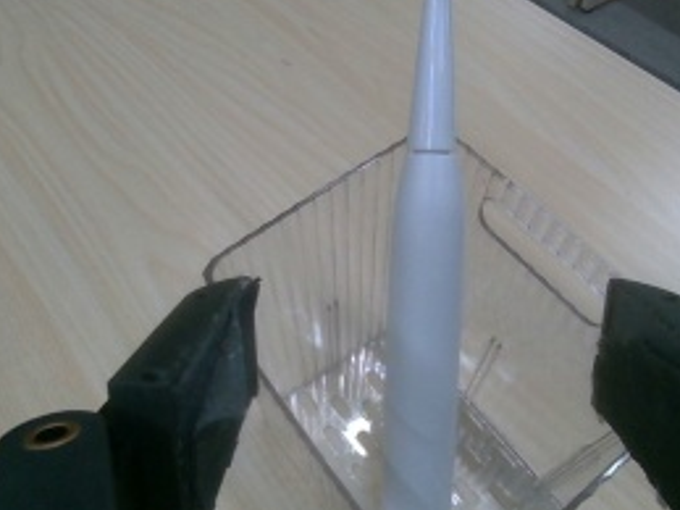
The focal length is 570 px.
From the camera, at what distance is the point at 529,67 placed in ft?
1.31

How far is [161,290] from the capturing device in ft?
0.94

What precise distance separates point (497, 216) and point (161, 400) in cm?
13.8

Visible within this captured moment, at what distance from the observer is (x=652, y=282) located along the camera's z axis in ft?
0.96

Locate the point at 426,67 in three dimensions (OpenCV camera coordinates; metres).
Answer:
(0.026, -0.056, 0.173)

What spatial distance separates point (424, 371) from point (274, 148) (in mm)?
216

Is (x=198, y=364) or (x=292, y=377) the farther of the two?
(x=292, y=377)

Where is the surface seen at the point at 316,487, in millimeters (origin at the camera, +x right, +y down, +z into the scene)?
(-8, 84, 205)

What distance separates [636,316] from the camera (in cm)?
8.7

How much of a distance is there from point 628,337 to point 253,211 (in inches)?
9.84

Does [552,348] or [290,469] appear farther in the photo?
[290,469]

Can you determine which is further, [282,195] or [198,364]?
[282,195]

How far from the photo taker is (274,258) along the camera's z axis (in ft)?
0.61

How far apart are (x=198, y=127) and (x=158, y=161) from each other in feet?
0.12

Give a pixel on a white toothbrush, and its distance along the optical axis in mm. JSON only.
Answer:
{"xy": [426, 316], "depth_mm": 164}

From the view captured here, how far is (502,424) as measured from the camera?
0.24 m

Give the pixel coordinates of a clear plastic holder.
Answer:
(318,277)

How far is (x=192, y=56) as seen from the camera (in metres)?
0.40

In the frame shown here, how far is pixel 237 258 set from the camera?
0.17 m
